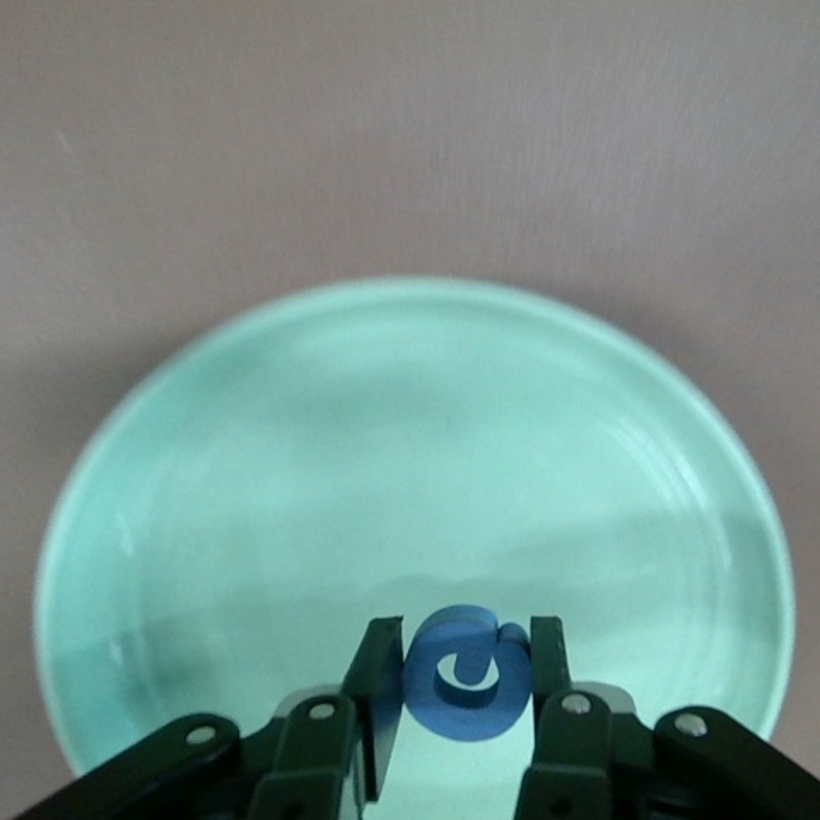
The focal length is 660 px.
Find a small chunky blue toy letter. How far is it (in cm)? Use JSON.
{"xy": [463, 672], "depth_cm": 15.2}
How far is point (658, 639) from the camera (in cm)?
19.9
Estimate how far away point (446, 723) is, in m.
0.15
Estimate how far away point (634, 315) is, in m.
0.18
